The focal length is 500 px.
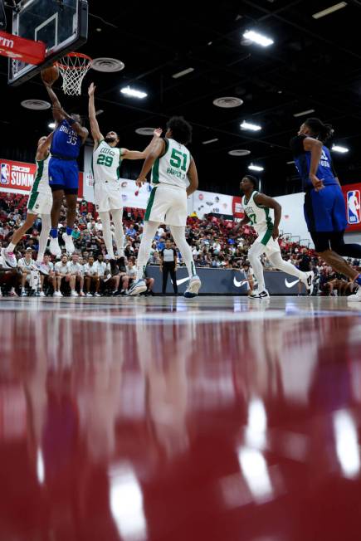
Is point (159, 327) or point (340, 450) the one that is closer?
point (340, 450)

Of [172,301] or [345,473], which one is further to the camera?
[172,301]

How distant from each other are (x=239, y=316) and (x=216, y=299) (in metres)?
3.55

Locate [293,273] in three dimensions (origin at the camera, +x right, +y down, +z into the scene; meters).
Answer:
(1.58, 0.04, 6.95)

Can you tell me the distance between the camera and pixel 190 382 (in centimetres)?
71

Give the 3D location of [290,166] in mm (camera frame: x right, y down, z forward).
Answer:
(5487, -5217, 24875)

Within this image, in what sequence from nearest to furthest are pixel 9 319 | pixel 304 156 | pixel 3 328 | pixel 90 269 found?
pixel 3 328
pixel 9 319
pixel 304 156
pixel 90 269

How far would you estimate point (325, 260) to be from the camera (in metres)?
4.31

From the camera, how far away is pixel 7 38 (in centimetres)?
664

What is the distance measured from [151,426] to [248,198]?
20.2ft

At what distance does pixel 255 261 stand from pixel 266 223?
532mm

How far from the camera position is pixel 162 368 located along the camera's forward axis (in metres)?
0.84

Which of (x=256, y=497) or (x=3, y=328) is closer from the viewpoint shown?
(x=256, y=497)

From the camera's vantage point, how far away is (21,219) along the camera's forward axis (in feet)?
50.0

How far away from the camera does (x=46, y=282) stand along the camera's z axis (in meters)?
10.7

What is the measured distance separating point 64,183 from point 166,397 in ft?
17.5

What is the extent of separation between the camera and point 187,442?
1.30 ft

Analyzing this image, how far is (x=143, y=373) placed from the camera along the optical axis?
79 cm

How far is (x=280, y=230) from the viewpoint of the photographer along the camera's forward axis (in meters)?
27.1

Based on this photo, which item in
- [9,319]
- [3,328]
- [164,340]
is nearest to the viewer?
[164,340]

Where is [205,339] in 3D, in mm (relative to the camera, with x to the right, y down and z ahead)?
(69, 192, 1378)

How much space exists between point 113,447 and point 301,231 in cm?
2708

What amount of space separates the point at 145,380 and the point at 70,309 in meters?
2.34
